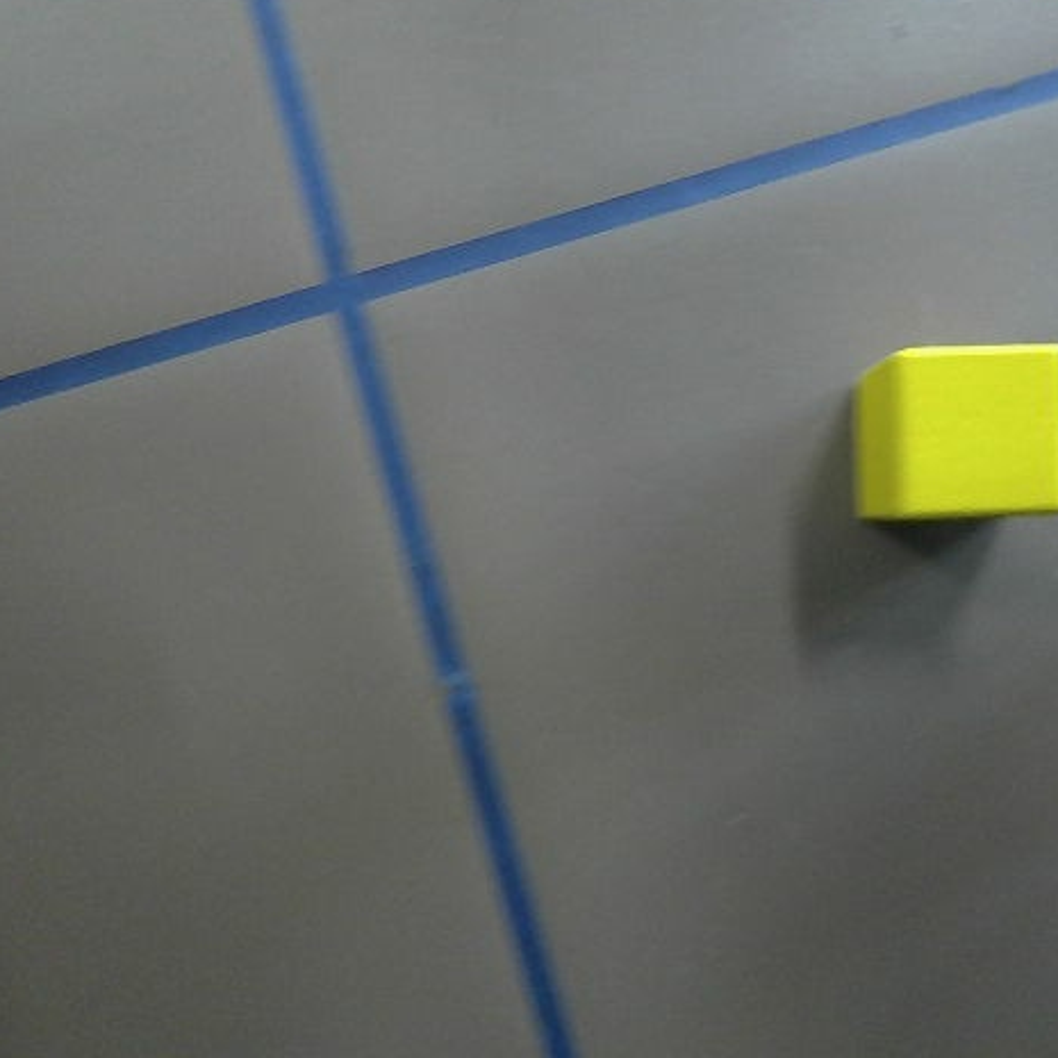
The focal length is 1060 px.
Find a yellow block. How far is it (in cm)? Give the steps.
Pixel: (965, 433)
Edge pixels: (959, 345), (964, 520)
Apparent span = sqrt((964 - 959)^2 + (520 - 345)^2) = 175 px
Real span: about 5.1 cm
Distance from the camera = focal length * real span / apparent span = 1060 * 5.1 / 175 = 30.9 cm
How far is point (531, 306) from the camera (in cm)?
35.3
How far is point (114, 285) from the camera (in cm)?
34.7
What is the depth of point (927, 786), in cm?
35.1
